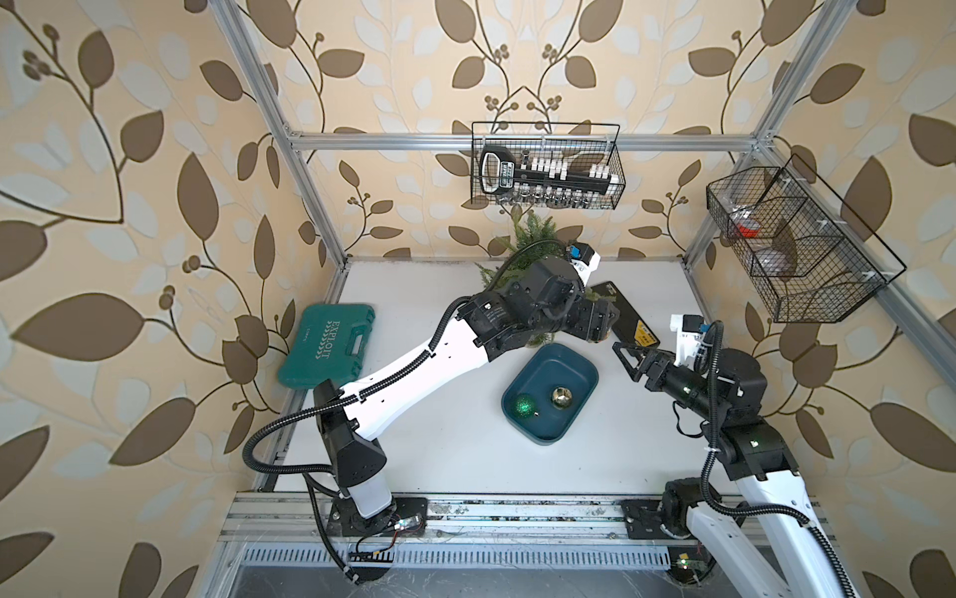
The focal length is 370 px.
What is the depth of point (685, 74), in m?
0.828
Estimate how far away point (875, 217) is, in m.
0.660
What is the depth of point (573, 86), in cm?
85.1
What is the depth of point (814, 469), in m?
0.795
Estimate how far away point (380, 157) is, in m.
0.993
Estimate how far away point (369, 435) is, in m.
0.428
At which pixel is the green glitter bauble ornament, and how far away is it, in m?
(524, 406), 0.861 m
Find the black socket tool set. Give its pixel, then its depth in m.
(503, 171), 0.859 m
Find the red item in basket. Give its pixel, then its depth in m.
(744, 232), 0.834 m
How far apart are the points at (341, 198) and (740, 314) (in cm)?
120.4
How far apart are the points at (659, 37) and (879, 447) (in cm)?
89.1
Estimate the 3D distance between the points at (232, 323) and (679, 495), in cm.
94.7
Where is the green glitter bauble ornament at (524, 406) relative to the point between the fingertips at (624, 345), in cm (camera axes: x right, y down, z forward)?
-17.9, 16.3, 15.3
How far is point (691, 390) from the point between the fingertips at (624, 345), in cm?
14.7
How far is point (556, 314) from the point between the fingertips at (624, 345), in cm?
23.8
